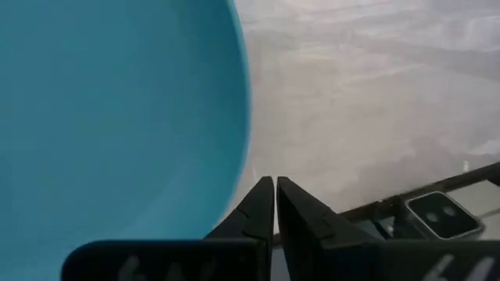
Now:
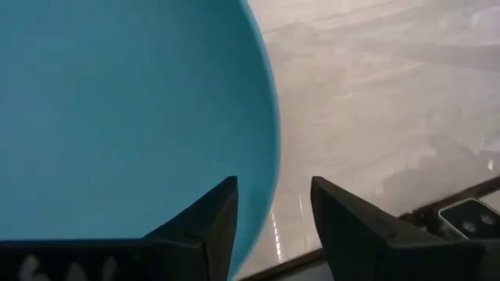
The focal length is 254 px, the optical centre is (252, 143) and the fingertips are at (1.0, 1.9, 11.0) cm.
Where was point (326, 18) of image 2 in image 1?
[323, 12]
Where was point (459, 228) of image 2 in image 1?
[423, 218]
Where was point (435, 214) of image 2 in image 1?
[403, 204]
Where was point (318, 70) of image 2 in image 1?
[310, 64]
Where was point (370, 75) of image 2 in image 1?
[362, 72]
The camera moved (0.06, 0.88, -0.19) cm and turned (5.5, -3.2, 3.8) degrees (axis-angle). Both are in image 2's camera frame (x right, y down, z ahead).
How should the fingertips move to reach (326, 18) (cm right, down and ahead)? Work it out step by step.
In image 1: (323, 12)
Lens distortion: small
Corrected for the turn = (323, 12) rotated by (-5.5, 3.2, -3.8) degrees = (327, 35)
Shift in y = 35 − 18 = 17 px
Pixels from centre = 35 − 143 = -108 px
Depth = (focal length × move down − pixels from centre × move ahead) ÷ shift = (254 × 0.88 − (-108) × (-0.19)) ÷ 17 = (223.52 − 20.52) ÷ 17 = 203 ÷ 17 = 11.9 cm
Right of the camera = (x − centre x) × depth ÷ focal length = (326 − 252) × 11.9 ÷ 254 = 3.5 cm
Down from the camera = (y − centre y) × depth ÷ focal length = (18 − 143) × 11.9 ÷ 254 = -5.9 cm
From the fingertips = (right, down, depth) − fingertips = (3.5, -5.9, 11.9) − (1.0, 1.9, 11.0) = (2.5, -7.8, 0.9) cm
If I closed now, would that point be between the fingertips? no
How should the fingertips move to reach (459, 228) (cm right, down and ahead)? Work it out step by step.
In image 1: (423, 218)
Lens distortion: small, but there's too little parallax to triangulate reliably
Depth by eye ≈ 18.7 cm
Right of the camera ≈ 15.5 cm
Down from the camera ≈ 6.4 cm
From the fingertips = (right, down, depth) − fingertips = (15.5, 6.4, 18.7) − (1.0, 1.9, 11.0) = (14.5, 4.5, 7.7) cm
If I closed now, would that point be between the fingertips? no
